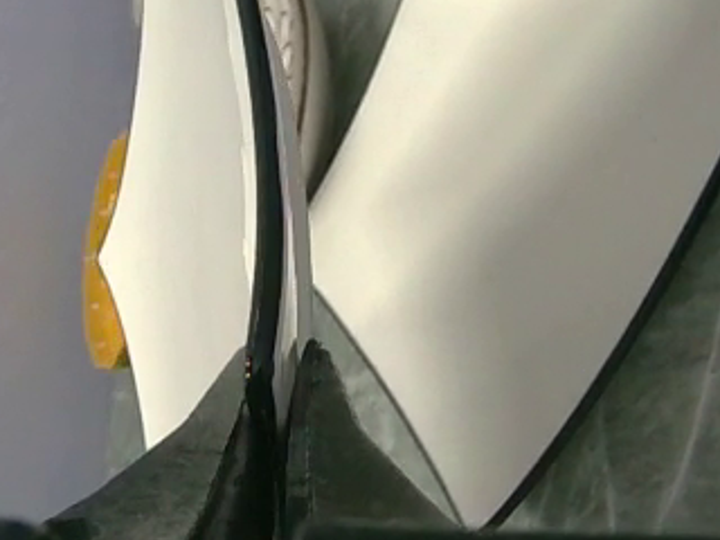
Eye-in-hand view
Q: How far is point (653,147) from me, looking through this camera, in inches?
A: The camera is 11.5 inches from point (653,147).
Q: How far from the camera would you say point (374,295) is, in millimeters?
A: Close to 409 millimeters.
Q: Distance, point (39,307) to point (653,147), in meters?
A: approx 0.668 meters
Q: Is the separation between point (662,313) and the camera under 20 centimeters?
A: no
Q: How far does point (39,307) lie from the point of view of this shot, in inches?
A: The camera is 32.4 inches from point (39,307).
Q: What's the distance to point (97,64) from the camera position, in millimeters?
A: Around 899 millimeters.
